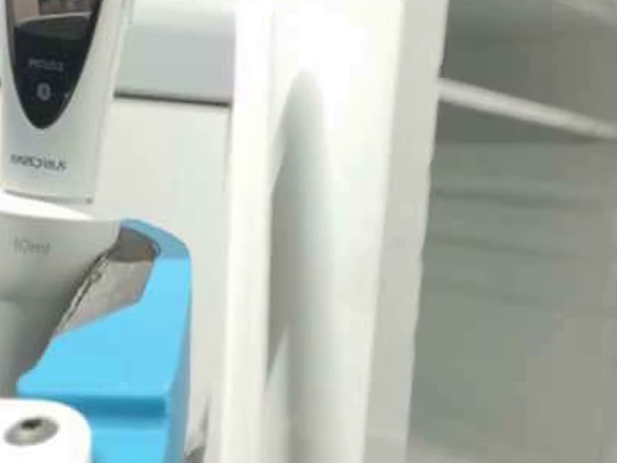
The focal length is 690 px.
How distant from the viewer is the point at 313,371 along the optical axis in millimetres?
379

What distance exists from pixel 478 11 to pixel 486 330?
0.285 metres

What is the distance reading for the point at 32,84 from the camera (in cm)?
11.0

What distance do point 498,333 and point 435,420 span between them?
0.349 ft

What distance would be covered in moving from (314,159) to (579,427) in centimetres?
35.2

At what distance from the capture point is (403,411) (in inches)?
14.64

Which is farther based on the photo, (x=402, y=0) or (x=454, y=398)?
(x=454, y=398)

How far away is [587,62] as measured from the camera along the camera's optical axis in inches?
22.57

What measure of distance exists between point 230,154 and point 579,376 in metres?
0.381

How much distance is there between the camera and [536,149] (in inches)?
24.03

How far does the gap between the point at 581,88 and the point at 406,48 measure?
29.3 cm

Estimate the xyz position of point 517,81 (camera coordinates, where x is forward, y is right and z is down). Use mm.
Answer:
(617, 183, -132)

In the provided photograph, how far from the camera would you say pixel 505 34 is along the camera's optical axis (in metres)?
0.597

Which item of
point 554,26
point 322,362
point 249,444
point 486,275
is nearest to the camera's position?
point 249,444

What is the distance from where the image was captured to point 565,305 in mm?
595

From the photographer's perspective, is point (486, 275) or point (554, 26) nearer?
point (554, 26)

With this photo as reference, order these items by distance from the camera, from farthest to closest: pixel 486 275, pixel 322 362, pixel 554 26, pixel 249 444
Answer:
pixel 486 275, pixel 554 26, pixel 322 362, pixel 249 444

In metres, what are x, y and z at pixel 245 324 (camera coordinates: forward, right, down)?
(0.329, -0.030, 0.044)

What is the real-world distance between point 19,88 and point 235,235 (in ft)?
0.744

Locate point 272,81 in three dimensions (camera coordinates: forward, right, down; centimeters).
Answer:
(35.4, -1.9, -7.8)

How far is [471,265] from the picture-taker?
25.98 inches

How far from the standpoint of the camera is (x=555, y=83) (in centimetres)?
59.3

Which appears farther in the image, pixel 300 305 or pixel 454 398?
pixel 454 398
